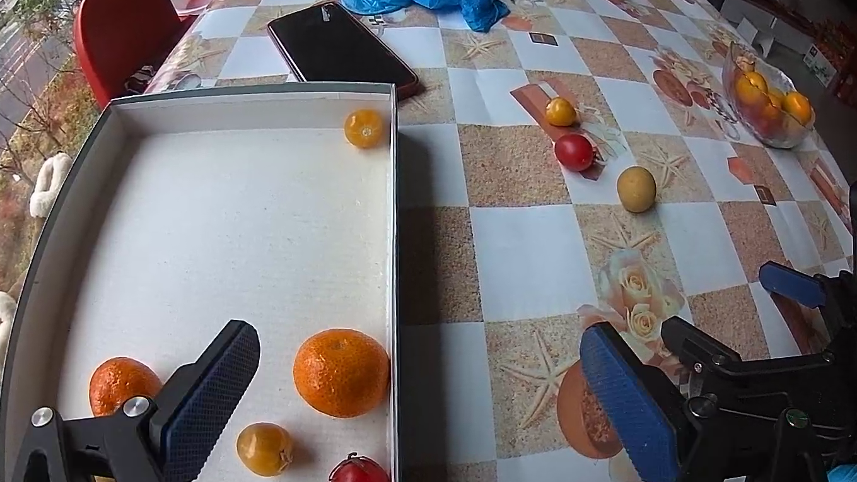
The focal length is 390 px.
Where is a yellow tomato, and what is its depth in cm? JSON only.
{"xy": [364, 126], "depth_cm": 22.2}
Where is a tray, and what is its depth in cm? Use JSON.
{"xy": [202, 209], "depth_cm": 20.2}
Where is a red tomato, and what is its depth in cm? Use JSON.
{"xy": [574, 149], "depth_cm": 22.0}
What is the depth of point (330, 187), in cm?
21.7
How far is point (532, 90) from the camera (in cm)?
27.7
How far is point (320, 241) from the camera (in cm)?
19.7
